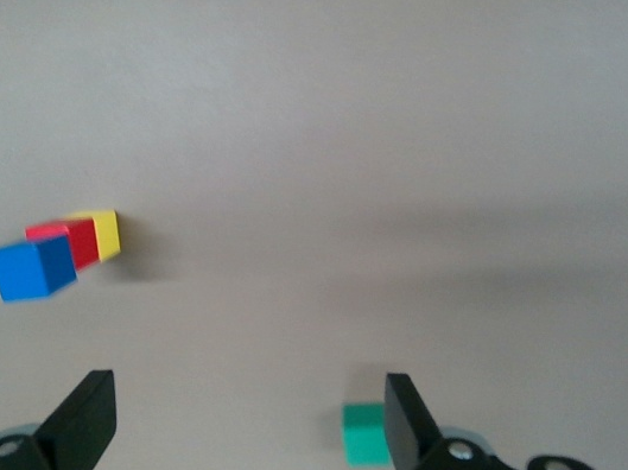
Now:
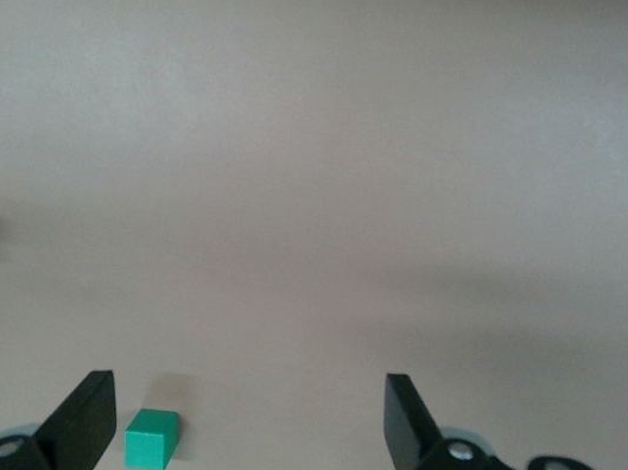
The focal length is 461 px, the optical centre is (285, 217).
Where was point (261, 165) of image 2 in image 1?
[441, 125]
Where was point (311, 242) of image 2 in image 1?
[508, 199]
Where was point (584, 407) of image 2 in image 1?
out of view
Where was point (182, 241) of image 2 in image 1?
[363, 223]
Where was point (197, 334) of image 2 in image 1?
[393, 318]
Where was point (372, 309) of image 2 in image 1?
[585, 259]
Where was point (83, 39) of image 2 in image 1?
[224, 28]
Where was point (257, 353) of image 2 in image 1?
[461, 327]
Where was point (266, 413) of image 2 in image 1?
[479, 388]
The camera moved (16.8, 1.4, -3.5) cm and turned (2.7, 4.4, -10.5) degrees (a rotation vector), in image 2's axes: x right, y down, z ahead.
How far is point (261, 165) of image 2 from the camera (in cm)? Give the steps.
In image 1: (441, 125)
Lens distortion: small
Without the rotation = (441, 125) rotated by (-2.7, -4.4, 10.5) degrees = (413, 175)
Parallax in x = 413 - 261 = 152 px
Pixels from centre = 413 - 285 = 128 px
Depth = (focal length * move right - pixels from centre * move ahead) / parallax = (461 * 16.8 - 128 * (-3.5)) / 152 = (7744.8 - (-448)) / 152 = 8192.8 / 152 = 53.9 cm
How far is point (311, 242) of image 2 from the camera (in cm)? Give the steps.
In image 1: (508, 199)
Lens distortion: small
Without the rotation = (508, 199) rotated by (-2.7, -4.4, 10.5) degrees = (464, 257)
Parallax in x = 464 - 311 = 153 px
Pixels from centre = 464 - 285 = 179 px
Depth = (focal length * move right - pixels from centre * move ahead) / parallax = (461 * 16.8 - 179 * (-3.5)) / 153 = (7744.8 - (-626.5)) / 153 = 8371.3 / 153 = 54.7 cm
